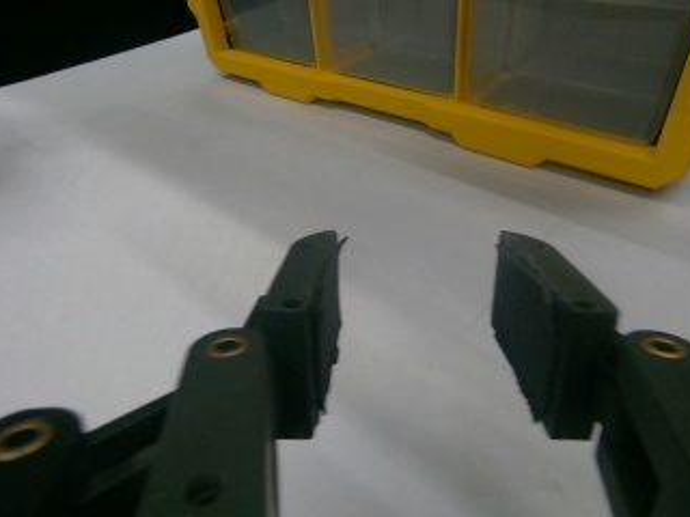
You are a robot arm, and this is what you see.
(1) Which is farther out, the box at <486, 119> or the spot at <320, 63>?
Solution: The spot at <320, 63>
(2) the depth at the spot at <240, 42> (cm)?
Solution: 41.6 centimeters
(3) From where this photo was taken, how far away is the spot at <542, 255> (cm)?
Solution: 9.0 centimeters
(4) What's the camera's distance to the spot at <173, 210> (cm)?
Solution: 27.8 centimeters
